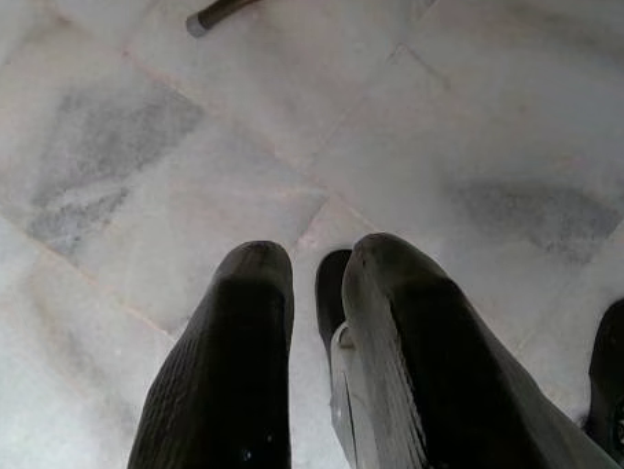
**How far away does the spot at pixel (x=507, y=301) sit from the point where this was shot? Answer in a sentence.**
The camera sees the spot at pixel (x=507, y=301) at a depth of 63.7 cm.

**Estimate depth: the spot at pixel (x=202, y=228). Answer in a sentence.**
The spot at pixel (x=202, y=228) is at a depth of 65.1 cm.

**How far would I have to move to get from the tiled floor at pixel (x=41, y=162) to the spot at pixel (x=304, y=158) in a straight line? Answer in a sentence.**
The spot at pixel (x=304, y=158) lies at a distance from the tiled floor at pixel (x=41, y=162) of about 31.7 cm.

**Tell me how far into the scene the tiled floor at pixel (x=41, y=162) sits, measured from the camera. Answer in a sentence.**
From where the picture was taken, the tiled floor at pixel (x=41, y=162) is about 66.1 cm away.

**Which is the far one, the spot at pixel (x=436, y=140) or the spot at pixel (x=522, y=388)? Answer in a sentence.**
Between the spot at pixel (x=522, y=388) and the spot at pixel (x=436, y=140), the one that lies farther from the camera is the spot at pixel (x=436, y=140).

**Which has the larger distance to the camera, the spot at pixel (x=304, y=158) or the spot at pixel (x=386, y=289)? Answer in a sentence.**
Seen from the camera, of the spot at pixel (x=304, y=158) and the spot at pixel (x=386, y=289) the further one is the spot at pixel (x=304, y=158).

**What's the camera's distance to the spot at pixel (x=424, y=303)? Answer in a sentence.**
The spot at pixel (x=424, y=303) has a depth from the camera of 7.2 cm.

